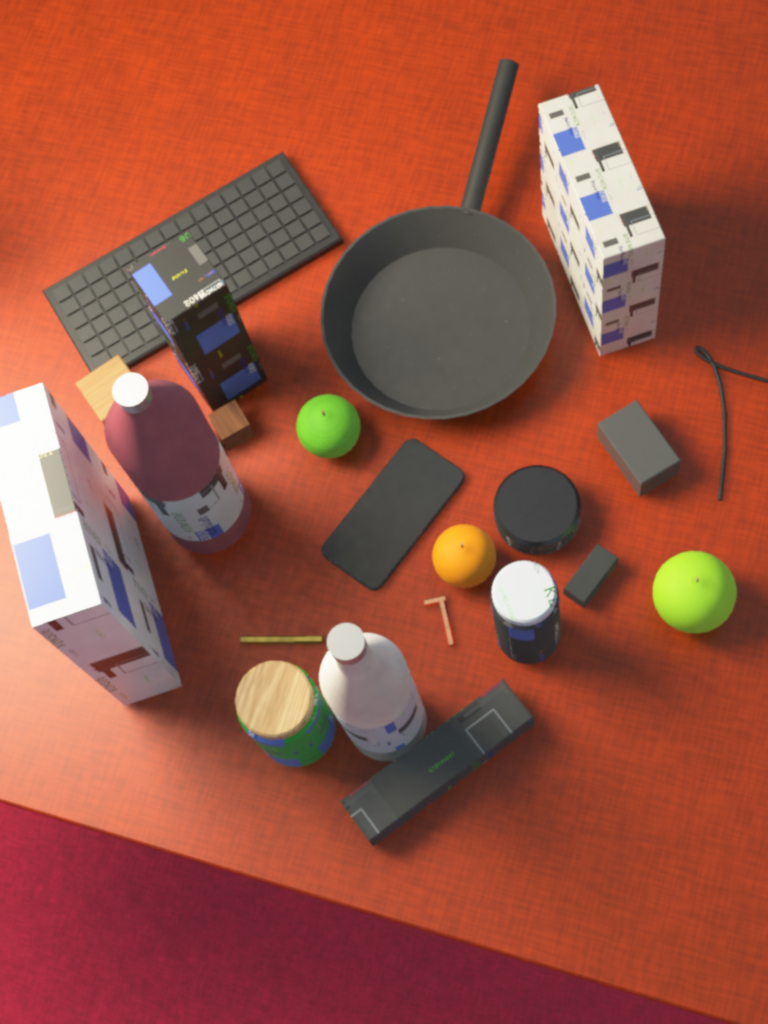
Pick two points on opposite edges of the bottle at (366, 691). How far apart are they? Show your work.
Physical size ≈ 7.3 cm
Edges: (334, 712), (407, 666)
Size in the image = √((407 − 334)² + (712 − 666)²) = 86 px
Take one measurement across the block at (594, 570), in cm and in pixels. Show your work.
Physical size ≈ 5.9 cm
Edges: (572, 600), (609, 552)
Size in the image = √((609 − 572)² + (600 − 552)²) = 61 px
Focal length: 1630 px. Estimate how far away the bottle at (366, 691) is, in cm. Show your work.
Distance from the camera = focal length × physical size ÷ size in the image = 1630 × 7.3 ÷ 86 = 138.4 cm
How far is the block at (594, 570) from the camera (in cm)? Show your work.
Distance from the camera = focal length × physical size ÷ size in the image = 1630 × 5.9 ÷ 61 = 157.7 cm
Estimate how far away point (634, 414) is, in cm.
159.9
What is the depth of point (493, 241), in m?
1.696
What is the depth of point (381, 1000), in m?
2.348
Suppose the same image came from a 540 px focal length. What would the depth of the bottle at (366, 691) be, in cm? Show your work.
Distance from the camera = focal length × physical size ÷ size in the image = 540 × 7.3 ÷ 86 = 45.8 cm
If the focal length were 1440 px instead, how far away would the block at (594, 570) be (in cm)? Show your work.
Distance from the camera = focal length × physical size ÷ size in the image = 1440 × 5.9 ÷ 61 = 139.3 cm
